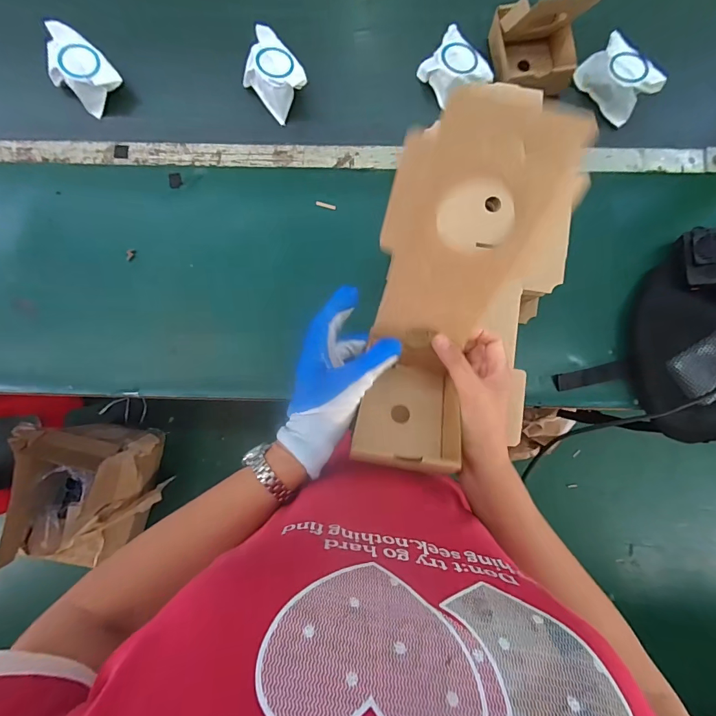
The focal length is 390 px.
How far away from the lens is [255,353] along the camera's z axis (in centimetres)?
56.9

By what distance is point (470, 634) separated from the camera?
0.195m

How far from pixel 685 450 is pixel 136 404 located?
1781 millimetres

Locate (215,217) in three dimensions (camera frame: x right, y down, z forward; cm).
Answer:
(-21.4, -21.0, 59.0)

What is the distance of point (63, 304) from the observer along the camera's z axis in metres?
0.573

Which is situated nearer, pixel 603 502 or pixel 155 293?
pixel 155 293

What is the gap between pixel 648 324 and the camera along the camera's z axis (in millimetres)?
547

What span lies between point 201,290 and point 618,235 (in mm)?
658

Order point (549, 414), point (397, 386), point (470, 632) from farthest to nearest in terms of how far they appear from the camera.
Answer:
point (549, 414) > point (397, 386) > point (470, 632)

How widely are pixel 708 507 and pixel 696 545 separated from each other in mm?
125

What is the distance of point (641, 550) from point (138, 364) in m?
1.510

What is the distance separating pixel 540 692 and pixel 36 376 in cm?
67.4

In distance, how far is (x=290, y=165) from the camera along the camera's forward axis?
60.1cm

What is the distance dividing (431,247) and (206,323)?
1.281 ft

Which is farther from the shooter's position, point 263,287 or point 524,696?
point 263,287

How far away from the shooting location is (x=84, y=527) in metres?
1.008

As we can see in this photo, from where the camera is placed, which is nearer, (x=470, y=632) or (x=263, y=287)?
(x=470, y=632)

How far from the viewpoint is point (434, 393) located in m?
0.421

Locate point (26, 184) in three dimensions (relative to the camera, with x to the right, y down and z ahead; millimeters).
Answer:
(-509, -266, 605)

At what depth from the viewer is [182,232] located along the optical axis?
1.929ft

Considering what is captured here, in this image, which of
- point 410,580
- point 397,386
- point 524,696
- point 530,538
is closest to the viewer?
point 524,696

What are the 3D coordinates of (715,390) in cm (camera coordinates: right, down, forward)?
(46.3, 4.2, 51.1)

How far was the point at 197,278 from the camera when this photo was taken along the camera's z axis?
1.925 feet
